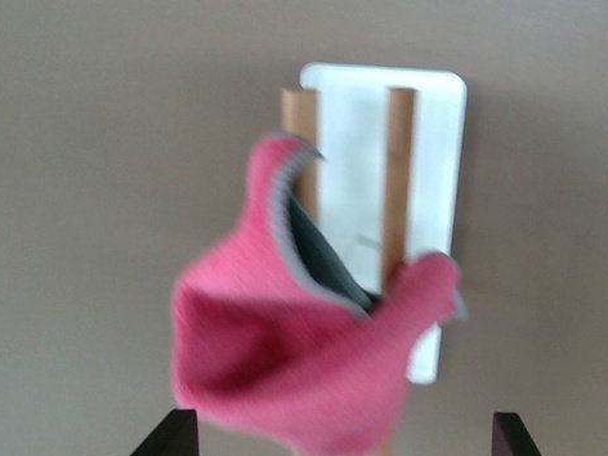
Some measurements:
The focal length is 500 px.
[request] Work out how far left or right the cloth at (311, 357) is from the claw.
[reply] Left by 0.018 m.
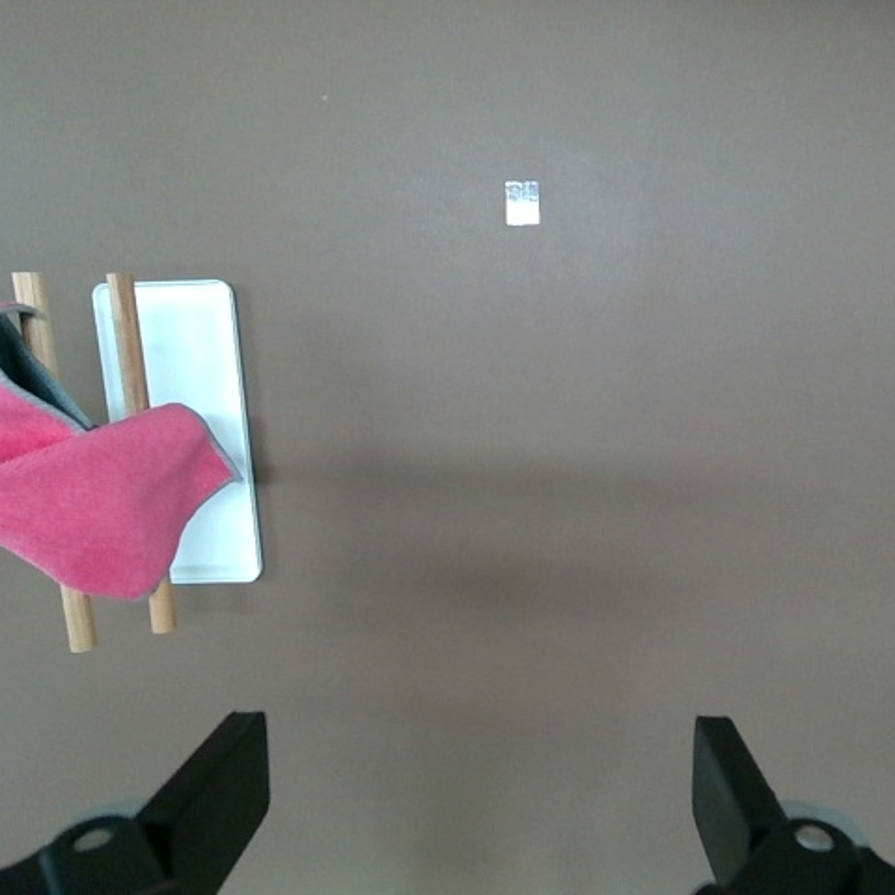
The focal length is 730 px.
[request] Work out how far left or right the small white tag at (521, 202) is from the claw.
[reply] Right by 0.003 m.
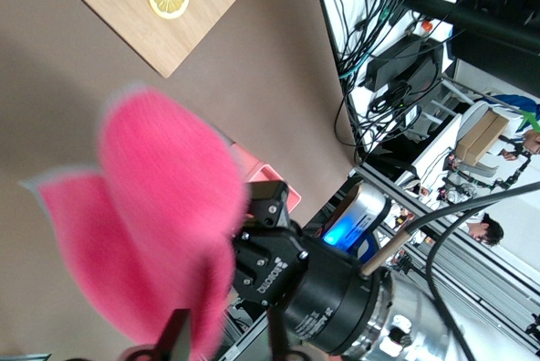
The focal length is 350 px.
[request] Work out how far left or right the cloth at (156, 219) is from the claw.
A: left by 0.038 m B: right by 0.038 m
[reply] A: left by 0.038 m
